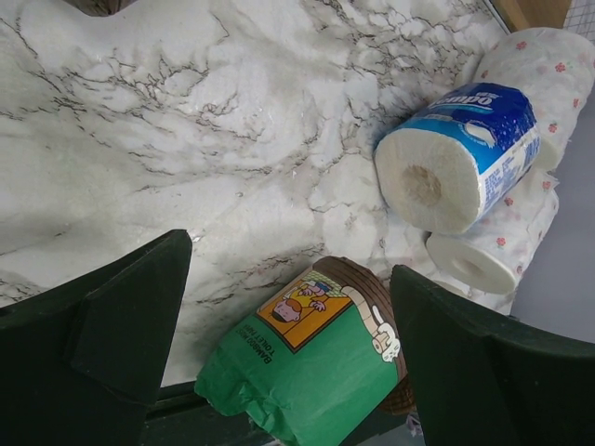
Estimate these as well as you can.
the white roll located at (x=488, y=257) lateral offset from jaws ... Right by 202 millimeters
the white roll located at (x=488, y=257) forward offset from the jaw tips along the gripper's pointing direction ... 135 millimeters
